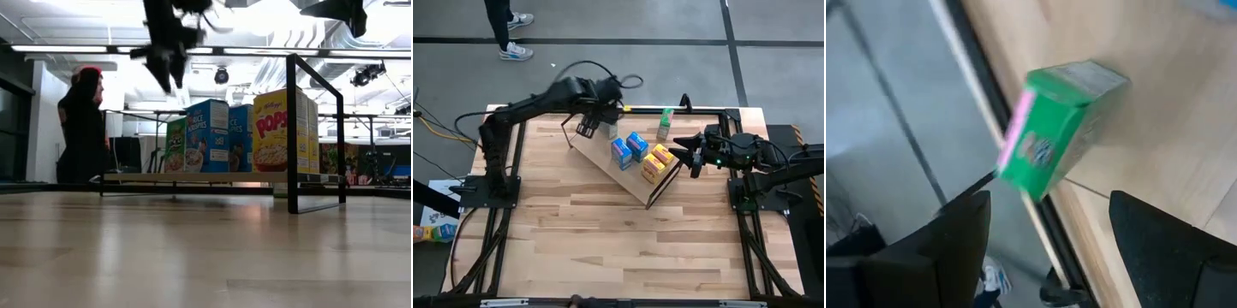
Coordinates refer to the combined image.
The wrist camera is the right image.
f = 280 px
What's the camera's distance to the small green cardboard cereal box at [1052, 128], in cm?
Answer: 15
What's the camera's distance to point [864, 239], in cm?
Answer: 246
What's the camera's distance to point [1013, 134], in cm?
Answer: 16
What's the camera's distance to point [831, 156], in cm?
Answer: 236
